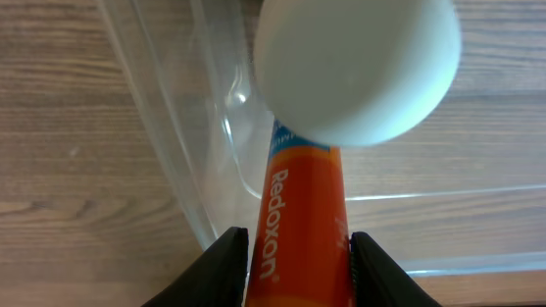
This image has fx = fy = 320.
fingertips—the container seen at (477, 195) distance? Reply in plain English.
Distance from the fingertips to the container seen at (477, 195): 202 mm.
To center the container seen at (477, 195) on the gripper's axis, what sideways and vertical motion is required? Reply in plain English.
You'd move 138 mm to the right and 78 mm down.
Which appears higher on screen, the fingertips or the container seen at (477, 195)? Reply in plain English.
In the photo, the container seen at (477, 195) appears higher than the fingertips.
